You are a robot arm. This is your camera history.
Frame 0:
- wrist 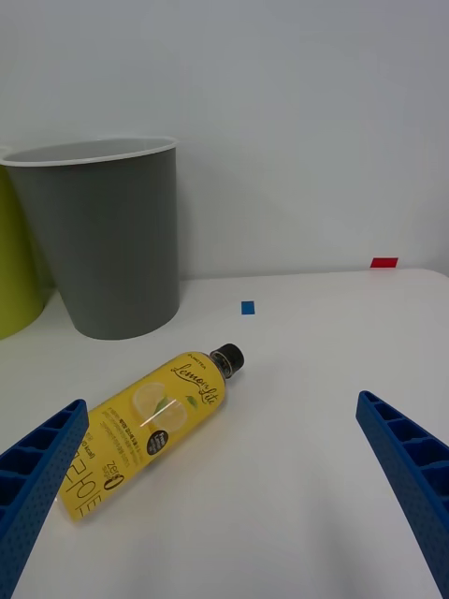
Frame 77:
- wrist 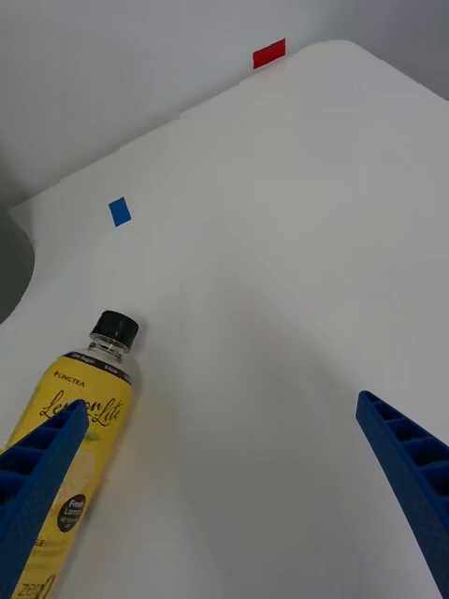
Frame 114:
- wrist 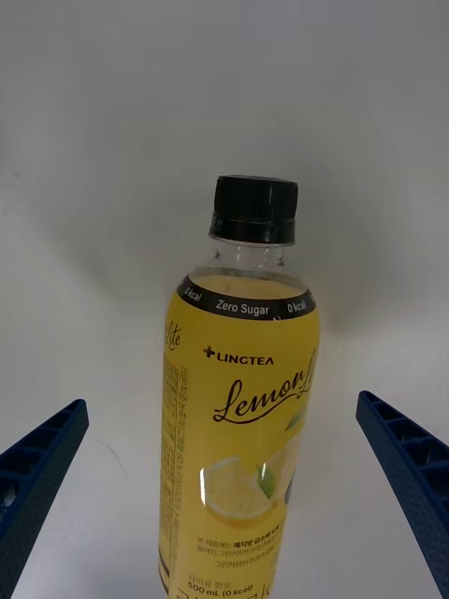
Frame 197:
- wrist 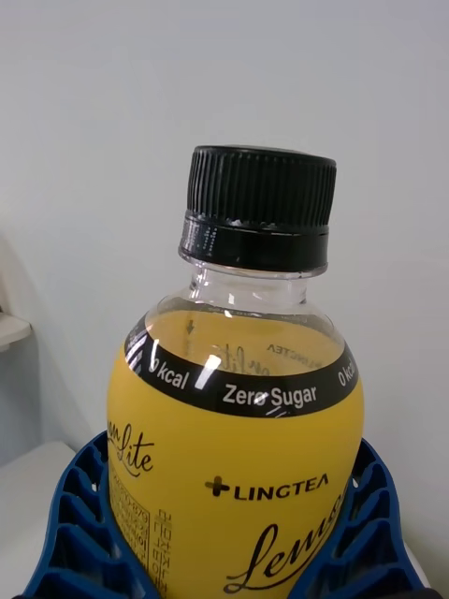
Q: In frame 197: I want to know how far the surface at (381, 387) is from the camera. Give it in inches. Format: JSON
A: {"result_in": 11.2}
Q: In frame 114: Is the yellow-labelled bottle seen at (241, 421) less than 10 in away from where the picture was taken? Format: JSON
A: {"result": true}
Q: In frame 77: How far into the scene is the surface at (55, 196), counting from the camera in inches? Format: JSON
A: {"result_in": 17.2}
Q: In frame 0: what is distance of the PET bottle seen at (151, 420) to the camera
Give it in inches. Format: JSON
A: {"result_in": 11.7}
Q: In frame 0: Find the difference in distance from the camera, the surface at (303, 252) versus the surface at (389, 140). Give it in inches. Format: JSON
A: {"result_in": 3.7}
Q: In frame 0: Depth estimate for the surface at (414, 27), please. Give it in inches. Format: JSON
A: {"result_in": 18.2}
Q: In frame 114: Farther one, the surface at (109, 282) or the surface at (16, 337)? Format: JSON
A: {"result": "surface at (16, 337)"}
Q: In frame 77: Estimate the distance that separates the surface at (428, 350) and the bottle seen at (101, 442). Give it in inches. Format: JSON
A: {"result_in": 8.9}
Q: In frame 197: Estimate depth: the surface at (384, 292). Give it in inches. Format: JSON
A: {"result_in": 10.4}
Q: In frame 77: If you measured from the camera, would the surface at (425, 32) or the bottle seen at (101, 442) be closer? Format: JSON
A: {"result": "bottle seen at (101, 442)"}
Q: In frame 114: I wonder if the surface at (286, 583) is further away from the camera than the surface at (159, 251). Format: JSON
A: {"result": true}
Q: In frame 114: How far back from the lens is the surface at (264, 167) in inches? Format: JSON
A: {"result_in": 6.4}
